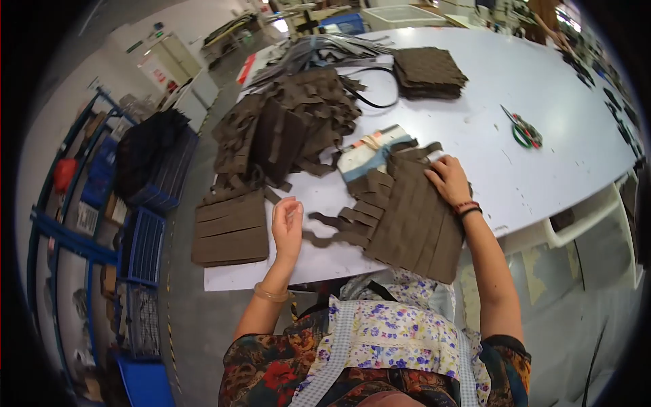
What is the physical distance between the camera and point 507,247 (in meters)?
0.751

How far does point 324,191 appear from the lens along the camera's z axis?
50.3 cm

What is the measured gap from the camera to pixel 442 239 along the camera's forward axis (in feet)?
1.205

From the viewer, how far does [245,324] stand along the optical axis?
34.2 cm

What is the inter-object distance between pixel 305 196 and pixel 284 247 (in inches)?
7.08

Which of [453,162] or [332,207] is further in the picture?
[332,207]

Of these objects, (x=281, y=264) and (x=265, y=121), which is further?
(x=265, y=121)

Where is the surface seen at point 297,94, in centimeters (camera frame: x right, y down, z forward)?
(-9.9, -32.4, 47.6)

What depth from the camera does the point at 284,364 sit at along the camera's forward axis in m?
0.213

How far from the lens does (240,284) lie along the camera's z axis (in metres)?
0.470

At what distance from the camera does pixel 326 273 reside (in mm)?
424

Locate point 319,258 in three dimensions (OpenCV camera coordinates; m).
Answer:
(-0.032, 0.089, 0.440)

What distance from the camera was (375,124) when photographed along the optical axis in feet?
1.736

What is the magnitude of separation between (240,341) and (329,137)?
1.535 feet

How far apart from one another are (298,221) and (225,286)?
300 millimetres

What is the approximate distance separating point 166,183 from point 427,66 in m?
2.483

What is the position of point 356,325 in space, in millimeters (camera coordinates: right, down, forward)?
(31, 160, 277)

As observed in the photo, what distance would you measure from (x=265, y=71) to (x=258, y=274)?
101.4 cm

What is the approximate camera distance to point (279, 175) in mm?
516

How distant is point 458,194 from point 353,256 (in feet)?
0.819

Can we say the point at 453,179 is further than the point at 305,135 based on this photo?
No
